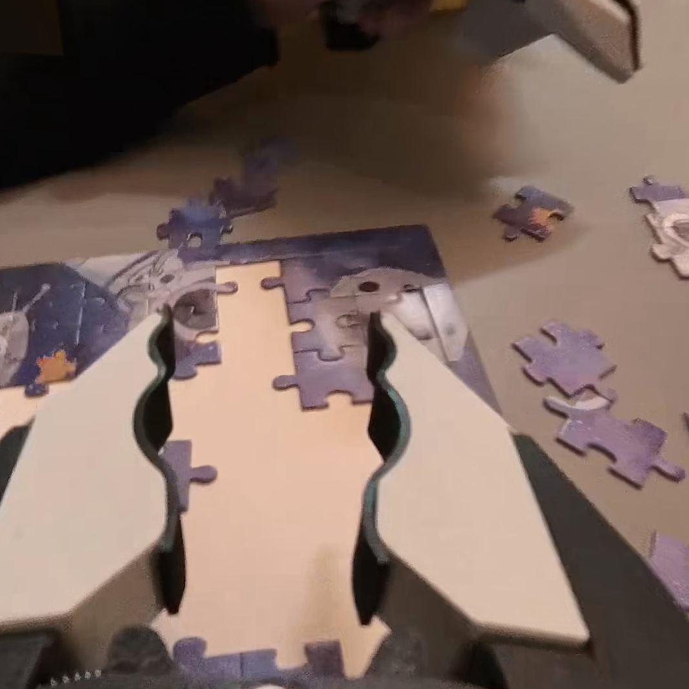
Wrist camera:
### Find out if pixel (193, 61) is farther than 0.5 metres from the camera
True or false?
false

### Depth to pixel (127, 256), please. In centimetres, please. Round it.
About 25 centimetres from the camera.

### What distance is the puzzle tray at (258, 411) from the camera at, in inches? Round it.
About 8 inches.

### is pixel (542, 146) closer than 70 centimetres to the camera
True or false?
true

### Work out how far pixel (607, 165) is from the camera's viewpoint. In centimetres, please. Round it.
Roughly 31 centimetres from the viewpoint.

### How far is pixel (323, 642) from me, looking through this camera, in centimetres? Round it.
Looks like 16 centimetres.

